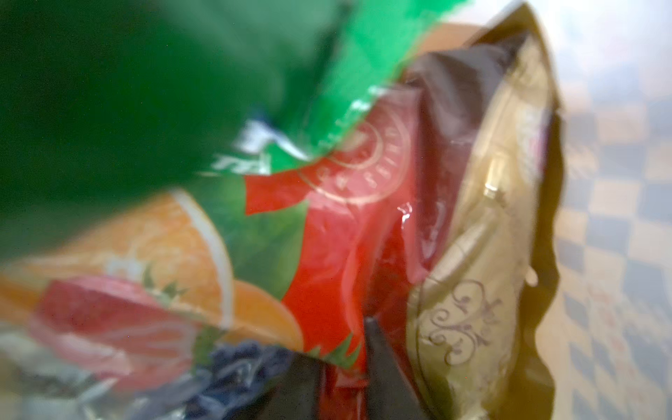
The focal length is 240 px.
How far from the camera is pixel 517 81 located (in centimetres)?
8.0

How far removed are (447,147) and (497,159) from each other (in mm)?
18

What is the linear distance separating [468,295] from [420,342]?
0.03 metres

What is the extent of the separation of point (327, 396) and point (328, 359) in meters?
0.01

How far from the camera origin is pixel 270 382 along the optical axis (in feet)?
0.25

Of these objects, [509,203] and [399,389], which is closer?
[399,389]

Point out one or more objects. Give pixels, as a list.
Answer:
- red packet [327, 254]

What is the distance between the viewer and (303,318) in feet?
0.24

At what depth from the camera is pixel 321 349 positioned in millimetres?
73

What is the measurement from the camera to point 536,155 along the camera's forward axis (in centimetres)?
9.0

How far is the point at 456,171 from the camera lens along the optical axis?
0.08m

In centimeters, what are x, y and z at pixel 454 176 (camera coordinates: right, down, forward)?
(4.0, -0.8, 8.1)

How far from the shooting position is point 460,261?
8.7 cm

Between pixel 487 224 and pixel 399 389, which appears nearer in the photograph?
pixel 399 389

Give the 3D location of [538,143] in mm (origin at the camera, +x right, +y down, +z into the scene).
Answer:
(75, -20, 88)

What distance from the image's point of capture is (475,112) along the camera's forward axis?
79mm

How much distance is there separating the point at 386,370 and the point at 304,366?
0.078 ft
